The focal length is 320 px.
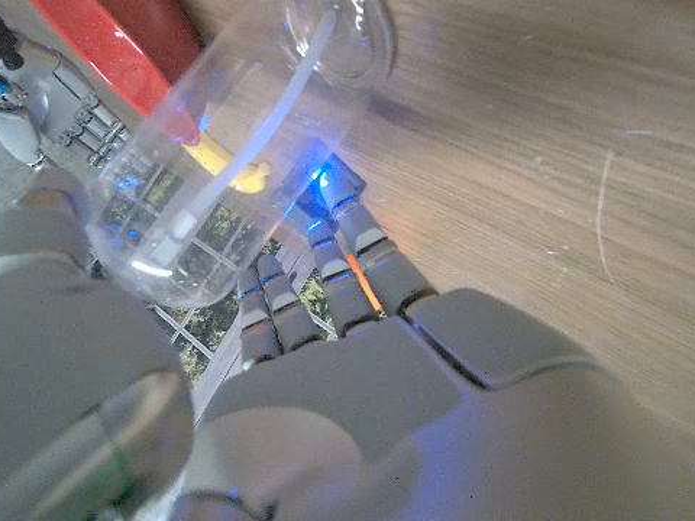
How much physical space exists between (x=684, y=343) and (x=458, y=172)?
0.491ft

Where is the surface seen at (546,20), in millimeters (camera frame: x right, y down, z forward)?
(60, -68, 112)

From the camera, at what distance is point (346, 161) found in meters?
0.237

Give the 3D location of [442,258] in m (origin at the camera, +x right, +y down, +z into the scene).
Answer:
(0.075, -0.001, 0.280)

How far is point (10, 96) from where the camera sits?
1.117 feet

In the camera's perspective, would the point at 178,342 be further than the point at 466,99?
Yes

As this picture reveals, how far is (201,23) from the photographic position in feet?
0.648

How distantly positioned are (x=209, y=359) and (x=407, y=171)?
0.664 meters

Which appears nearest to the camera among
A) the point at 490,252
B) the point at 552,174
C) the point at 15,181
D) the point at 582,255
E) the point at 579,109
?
the point at 579,109

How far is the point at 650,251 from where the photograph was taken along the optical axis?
0.539ft

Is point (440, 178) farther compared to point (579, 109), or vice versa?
point (440, 178)

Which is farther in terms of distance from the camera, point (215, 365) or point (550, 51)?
point (215, 365)

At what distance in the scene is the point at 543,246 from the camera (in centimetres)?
20.0

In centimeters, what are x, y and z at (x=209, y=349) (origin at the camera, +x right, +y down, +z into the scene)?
(-32.4, 19.1, 71.2)

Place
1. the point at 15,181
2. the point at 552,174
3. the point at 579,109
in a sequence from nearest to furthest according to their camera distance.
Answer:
the point at 579,109, the point at 552,174, the point at 15,181

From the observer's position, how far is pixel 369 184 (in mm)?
248

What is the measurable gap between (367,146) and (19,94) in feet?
1.468

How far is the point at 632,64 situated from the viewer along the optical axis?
0.111 m

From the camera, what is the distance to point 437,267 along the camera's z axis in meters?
0.299

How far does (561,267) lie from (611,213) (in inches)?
2.15

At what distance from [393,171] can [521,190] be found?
0.074m

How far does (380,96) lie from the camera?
171 mm

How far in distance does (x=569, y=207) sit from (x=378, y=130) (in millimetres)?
99
